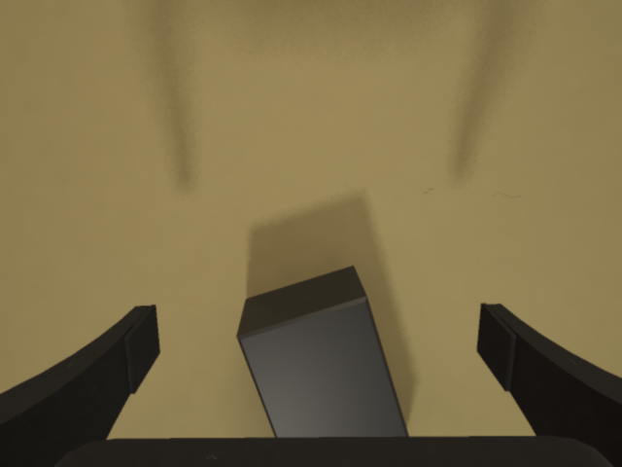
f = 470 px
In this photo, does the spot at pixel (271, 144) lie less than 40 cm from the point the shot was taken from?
yep
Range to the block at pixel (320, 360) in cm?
around 17.5 cm
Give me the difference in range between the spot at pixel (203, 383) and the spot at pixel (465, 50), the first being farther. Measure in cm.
around 3.0 cm
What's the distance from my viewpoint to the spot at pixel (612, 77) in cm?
around 19.4 cm
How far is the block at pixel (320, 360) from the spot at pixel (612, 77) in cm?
around 16.7 cm
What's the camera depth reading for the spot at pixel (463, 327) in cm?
around 21.8 cm
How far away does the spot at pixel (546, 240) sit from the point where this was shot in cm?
around 21.0 cm
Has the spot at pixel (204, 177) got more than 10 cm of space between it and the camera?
yep
